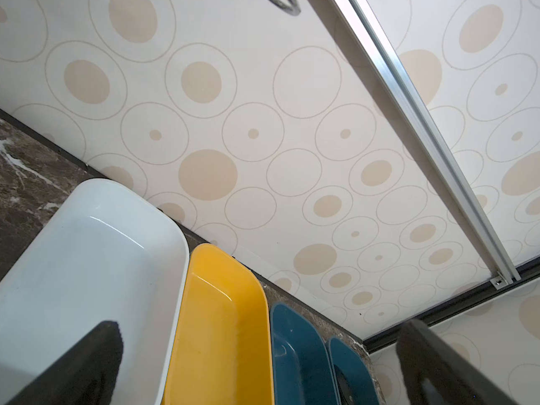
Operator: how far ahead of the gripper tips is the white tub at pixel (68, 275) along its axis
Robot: ~0.177 metres
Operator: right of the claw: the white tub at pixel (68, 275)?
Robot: no
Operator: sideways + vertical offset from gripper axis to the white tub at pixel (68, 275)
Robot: 0.217 metres left; 0.151 metres down
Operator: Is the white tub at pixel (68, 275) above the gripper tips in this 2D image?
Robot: yes
